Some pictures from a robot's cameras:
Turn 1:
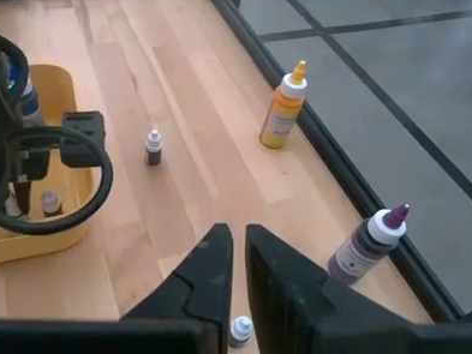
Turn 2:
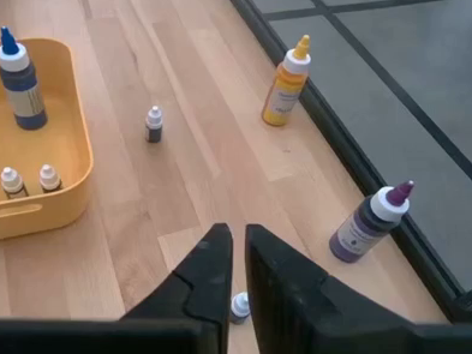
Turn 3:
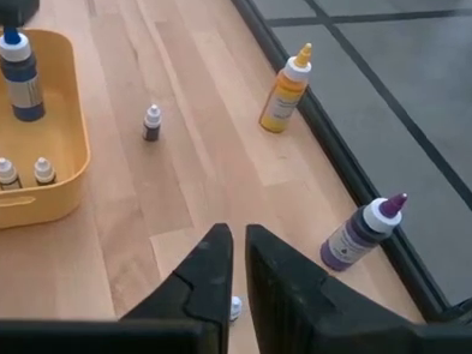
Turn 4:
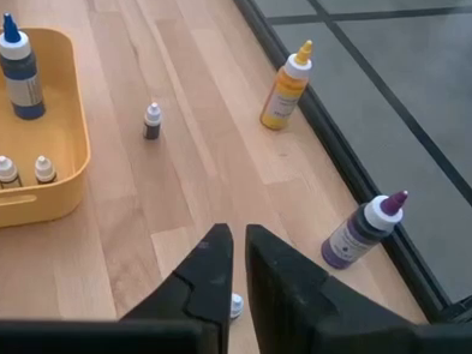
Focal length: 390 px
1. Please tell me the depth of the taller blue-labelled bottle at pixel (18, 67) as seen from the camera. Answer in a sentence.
The taller blue-labelled bottle at pixel (18, 67) appears at a camera distance of 0.380 m.
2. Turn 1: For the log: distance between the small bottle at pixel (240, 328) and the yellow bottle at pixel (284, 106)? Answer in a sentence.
A straight line from the small bottle at pixel (240, 328) to the yellow bottle at pixel (284, 106) would be 0.250 m long.
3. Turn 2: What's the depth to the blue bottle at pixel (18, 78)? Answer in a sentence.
Measured from the camera, the blue bottle at pixel (18, 78) is 0.384 m away.
